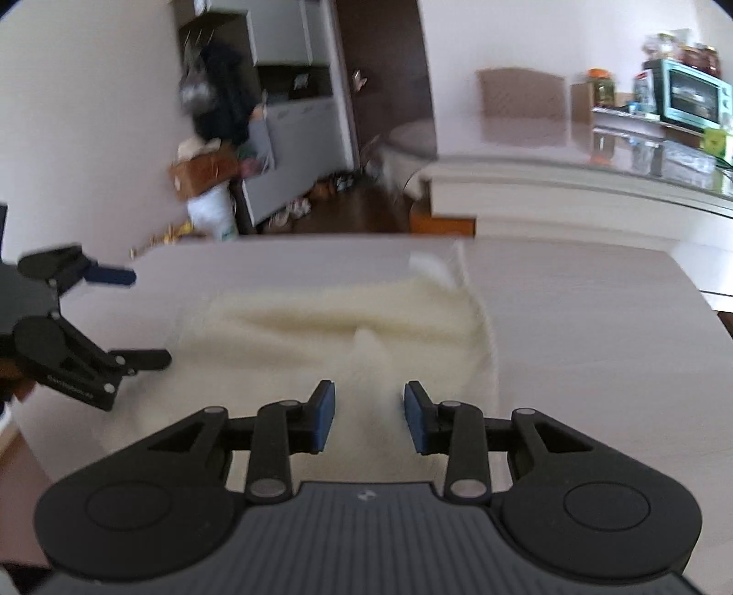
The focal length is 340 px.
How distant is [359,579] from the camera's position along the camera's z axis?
0.037m

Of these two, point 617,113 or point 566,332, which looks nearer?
point 566,332

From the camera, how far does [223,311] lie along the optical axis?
0.275 m

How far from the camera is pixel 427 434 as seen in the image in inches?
3.53

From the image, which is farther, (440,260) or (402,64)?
(402,64)

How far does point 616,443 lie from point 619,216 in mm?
249

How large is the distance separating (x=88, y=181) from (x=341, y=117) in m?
2.442

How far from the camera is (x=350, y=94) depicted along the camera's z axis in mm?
2912

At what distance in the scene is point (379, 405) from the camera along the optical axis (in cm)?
17.2

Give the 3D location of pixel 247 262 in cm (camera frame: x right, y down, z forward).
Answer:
(-14.7, -5.8, 39.6)

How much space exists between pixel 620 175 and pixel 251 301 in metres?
0.371

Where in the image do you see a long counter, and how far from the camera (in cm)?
[572, 182], 27.0 cm

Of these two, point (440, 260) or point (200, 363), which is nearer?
point (200, 363)

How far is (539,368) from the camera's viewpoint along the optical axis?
196mm

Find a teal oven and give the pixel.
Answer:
[691,95]

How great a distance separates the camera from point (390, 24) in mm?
2358

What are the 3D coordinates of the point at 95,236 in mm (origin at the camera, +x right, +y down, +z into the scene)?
(-1475, -402, 1380)

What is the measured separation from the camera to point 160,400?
204 millimetres

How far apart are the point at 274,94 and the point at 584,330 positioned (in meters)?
3.016
